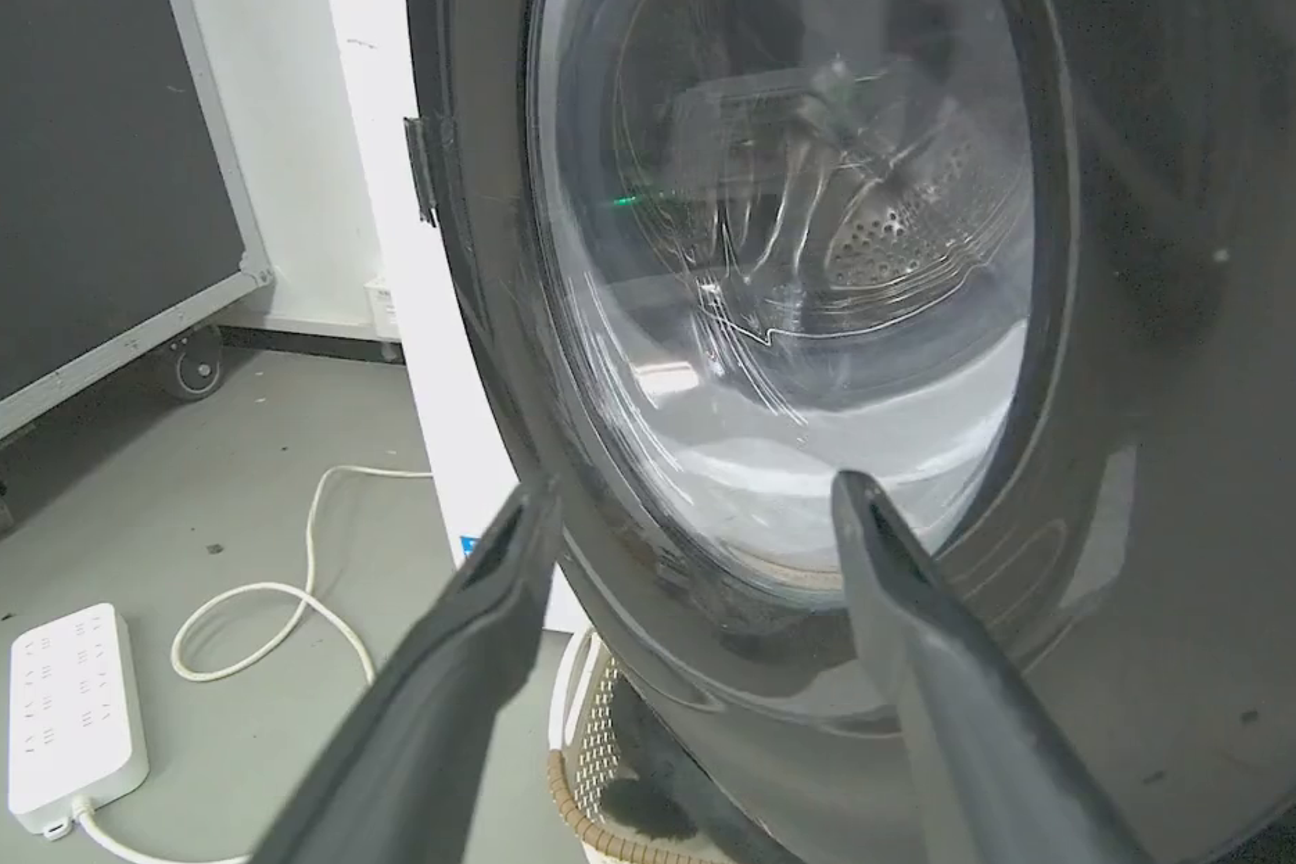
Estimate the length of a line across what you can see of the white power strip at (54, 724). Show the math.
Real size ≈ 11.5 cm
Endpoints: (9, 732), (137, 711)
Apparent size = sqrt((137 - 9)^2 + (732 - 711)^2) = 130 px
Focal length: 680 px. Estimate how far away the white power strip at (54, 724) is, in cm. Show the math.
Depth = focal length * real size / apparent size = 680 * 11.5 / 130 = 60.2 cm
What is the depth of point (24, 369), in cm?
79.7
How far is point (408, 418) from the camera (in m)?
1.060
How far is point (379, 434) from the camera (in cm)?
102.3
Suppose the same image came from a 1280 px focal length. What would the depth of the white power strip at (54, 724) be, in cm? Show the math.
Depth = focal length * real size / apparent size = 1280 * 11.5 / 130 = 113.2 cm
